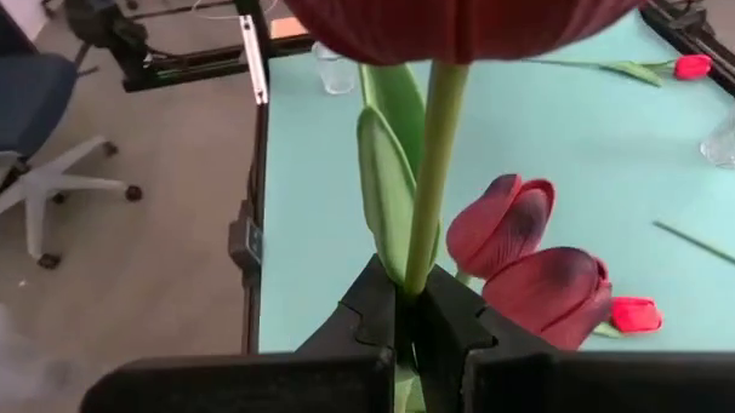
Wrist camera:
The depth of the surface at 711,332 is 0.393 m.
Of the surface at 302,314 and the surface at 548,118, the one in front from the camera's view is the surface at 302,314.
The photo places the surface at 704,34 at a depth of 0.670 m.
